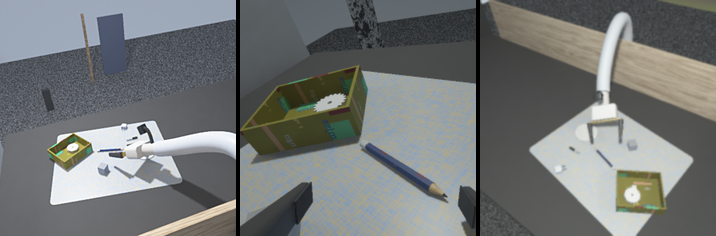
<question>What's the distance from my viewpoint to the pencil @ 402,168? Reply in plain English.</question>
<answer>196 mm from the camera.</answer>
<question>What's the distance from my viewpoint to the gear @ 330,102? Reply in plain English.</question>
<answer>350 mm from the camera.</answer>
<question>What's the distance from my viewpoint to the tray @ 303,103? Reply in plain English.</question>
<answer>409 mm from the camera.</answer>
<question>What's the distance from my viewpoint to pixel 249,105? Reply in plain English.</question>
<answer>502 mm from the camera.</answer>
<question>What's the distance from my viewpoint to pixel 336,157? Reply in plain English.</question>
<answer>259 mm from the camera.</answer>
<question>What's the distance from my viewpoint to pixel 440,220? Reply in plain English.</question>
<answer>152 mm from the camera.</answer>
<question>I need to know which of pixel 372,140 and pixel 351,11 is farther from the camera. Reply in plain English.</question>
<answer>Pixel 351,11 is the more distant one.</answer>
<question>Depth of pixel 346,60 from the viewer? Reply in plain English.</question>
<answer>Its depth is about 551 mm.</answer>
